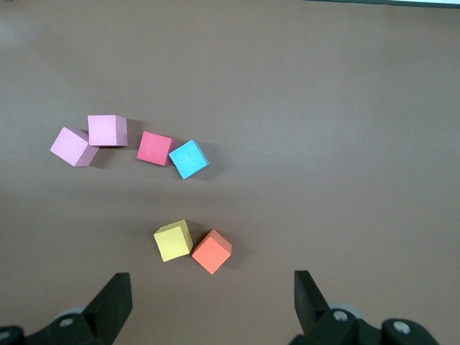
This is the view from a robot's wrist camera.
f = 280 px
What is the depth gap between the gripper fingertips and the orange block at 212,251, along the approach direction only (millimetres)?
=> around 402 mm
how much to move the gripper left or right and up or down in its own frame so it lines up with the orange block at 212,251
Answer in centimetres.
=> 2.6 cm to the left, then 15.1 cm down
